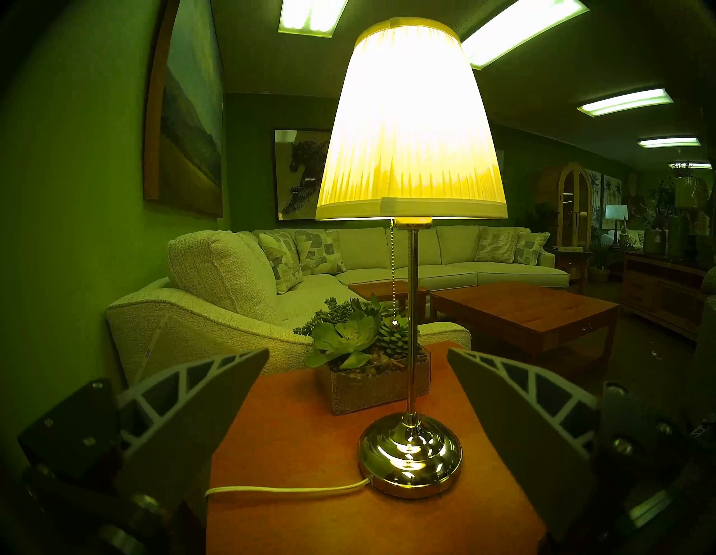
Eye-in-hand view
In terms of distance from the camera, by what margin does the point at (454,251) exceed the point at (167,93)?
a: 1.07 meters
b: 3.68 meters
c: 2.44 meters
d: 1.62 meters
c

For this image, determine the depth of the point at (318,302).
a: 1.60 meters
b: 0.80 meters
a

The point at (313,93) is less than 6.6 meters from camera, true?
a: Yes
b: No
a

